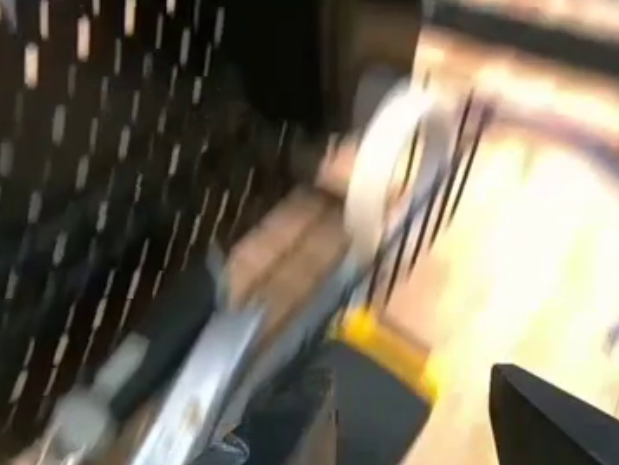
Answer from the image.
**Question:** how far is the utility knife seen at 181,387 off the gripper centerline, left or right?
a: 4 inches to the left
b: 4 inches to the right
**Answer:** a

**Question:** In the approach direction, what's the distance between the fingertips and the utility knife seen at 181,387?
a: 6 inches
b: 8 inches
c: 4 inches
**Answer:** a

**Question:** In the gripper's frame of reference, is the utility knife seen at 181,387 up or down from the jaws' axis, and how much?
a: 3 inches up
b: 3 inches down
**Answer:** b

